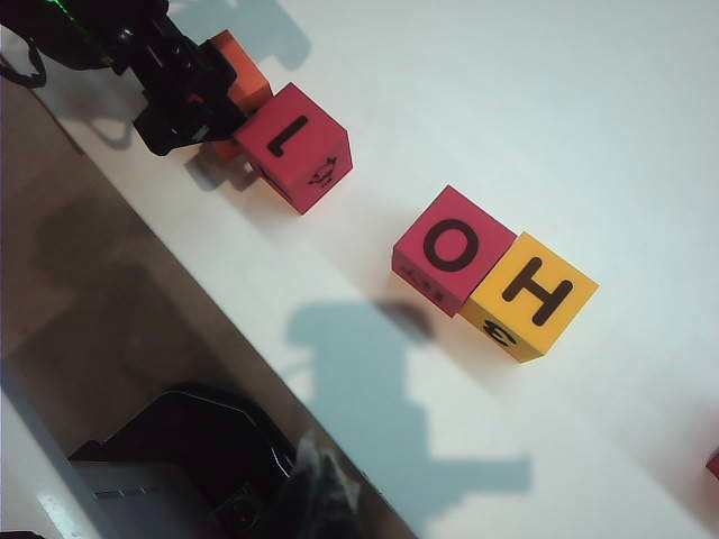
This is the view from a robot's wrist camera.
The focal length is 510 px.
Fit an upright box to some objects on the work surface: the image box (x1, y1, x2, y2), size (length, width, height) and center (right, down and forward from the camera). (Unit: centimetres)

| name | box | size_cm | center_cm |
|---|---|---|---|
| yellow letter block | [459, 232, 598, 362] | [5.3, 4.9, 5.1] | [9.4, 2.0, 30.1] |
| red letter block | [392, 186, 516, 317] | [5.4, 4.9, 5.2] | [5.4, -0.7, 31.0] |

